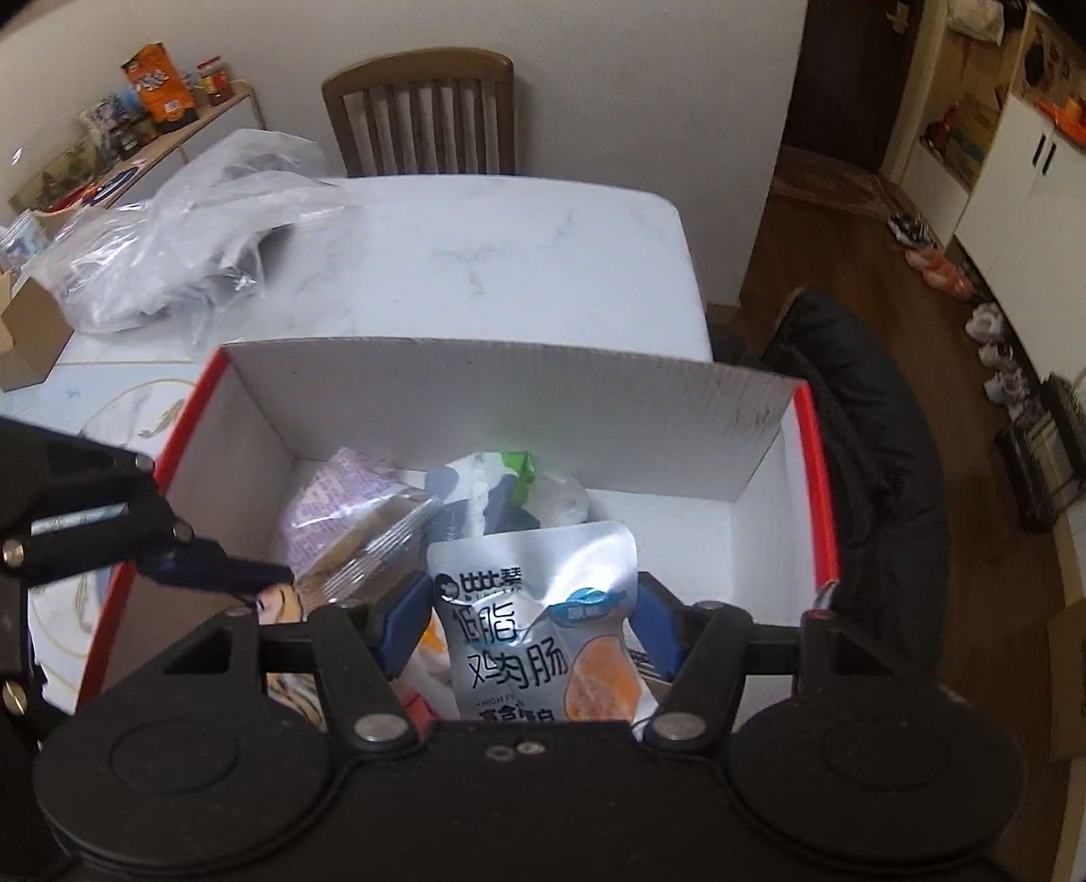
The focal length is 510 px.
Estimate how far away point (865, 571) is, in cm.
23.0
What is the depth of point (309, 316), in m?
0.372
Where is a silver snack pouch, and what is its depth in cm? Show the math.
Location: (535, 623)
Edges: (444, 634), (625, 621)
Size in the image = √((625 - 444)² + (634 - 621)²) = 181 px
True size ≈ 4.6 cm
Distance from the camera = focal length × true size / size in the image = 510 × 4.6 / 181 = 13.0 cm
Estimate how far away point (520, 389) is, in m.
0.215
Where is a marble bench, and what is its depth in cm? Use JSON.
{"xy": [515, 250], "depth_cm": 39.6}
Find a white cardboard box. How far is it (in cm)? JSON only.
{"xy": [502, 414], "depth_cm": 23.0}
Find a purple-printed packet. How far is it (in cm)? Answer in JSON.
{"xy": [339, 489], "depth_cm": 22.3}
